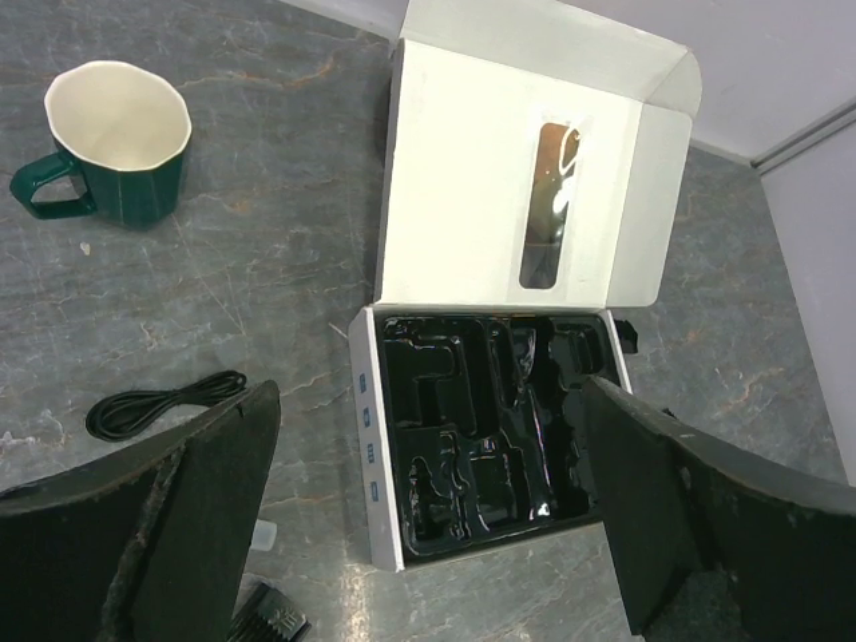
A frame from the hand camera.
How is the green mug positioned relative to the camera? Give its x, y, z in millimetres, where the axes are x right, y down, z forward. (-226, -145, 372)
